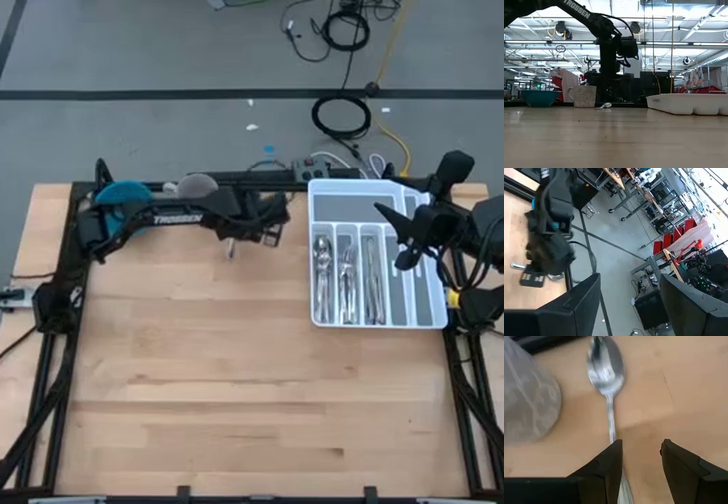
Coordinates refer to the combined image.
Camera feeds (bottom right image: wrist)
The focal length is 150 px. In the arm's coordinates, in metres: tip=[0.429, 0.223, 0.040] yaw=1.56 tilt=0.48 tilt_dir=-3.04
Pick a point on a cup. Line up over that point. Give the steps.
Cup: pixel (514, 396)
Spot straight below the gripper: (639, 446)
Offset right in the picture ≈ -0.082 m
Offset up in the picture ≈ 0.033 m
Picture right, in the arm's axes = (cos(yaw), sin(yaw)) = (cos(1.56), sin(1.56)) = (0.011, 1.000)
Picture up, in the arm's axes = (-sin(yaw), cos(yaw)) = (-1.000, 0.011)
Move = offset right × picture right + offset up × picture up = -0.082 × (0.011, 1.000) + 0.033 × (-1.000, 0.011) = (-0.034, -0.082) m
Target = tip + move = (0.429, 0.223) + (-0.034, -0.082) = (0.395, 0.141) m
Distance to move = √((-0.034)² + (-0.082)²) = 0.089 m
Lined up to begin with (within 0.02 m)? 0.089 ≥ 0.02, so no
